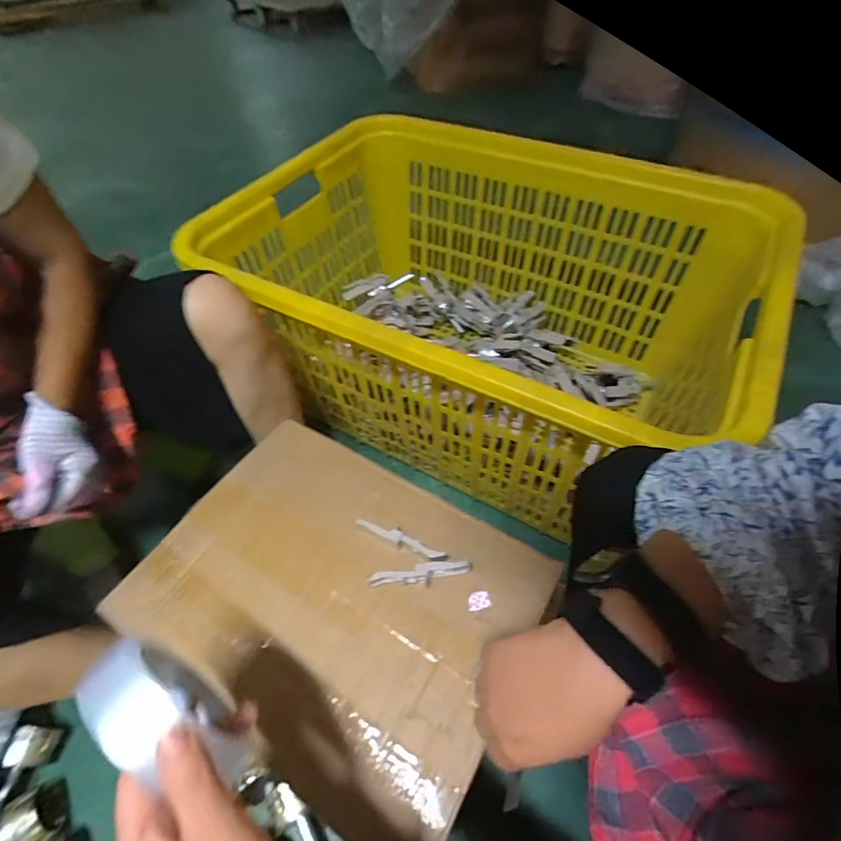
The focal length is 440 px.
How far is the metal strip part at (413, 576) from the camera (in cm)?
42.9
